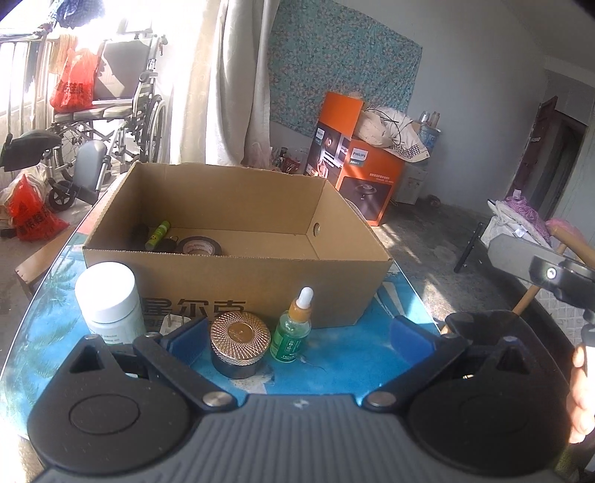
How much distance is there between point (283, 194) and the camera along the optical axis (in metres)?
0.461

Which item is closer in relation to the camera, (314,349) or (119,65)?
(314,349)

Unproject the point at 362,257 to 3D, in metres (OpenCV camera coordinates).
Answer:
(0.079, 0.007, 0.356)

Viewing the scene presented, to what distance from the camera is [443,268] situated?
1.641 meters

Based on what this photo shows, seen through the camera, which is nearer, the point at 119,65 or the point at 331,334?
the point at 331,334

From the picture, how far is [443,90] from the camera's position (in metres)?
2.069

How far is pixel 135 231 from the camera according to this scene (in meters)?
0.382

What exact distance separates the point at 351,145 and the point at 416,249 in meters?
0.819

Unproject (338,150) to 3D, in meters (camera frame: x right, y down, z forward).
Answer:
(0.210, -0.580, 1.514)

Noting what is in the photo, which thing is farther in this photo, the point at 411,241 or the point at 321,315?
the point at 411,241

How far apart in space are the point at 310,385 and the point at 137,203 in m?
0.364

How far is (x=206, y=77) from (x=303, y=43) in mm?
974

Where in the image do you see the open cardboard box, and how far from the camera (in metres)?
(260,294), 0.277 metres

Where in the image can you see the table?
[45,320]

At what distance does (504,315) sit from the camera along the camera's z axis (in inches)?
23.75

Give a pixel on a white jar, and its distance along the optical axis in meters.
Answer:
(108,297), 0.169 meters

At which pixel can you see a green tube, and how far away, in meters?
[158, 235], 0.388 meters

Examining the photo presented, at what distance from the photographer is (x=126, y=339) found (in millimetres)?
188

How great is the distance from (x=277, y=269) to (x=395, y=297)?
26.6 centimetres

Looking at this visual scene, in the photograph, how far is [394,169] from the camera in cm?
159.2

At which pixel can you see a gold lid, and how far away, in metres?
[240, 342], 0.249 metres

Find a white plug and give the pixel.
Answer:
[172, 322]

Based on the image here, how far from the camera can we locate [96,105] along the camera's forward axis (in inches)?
39.95
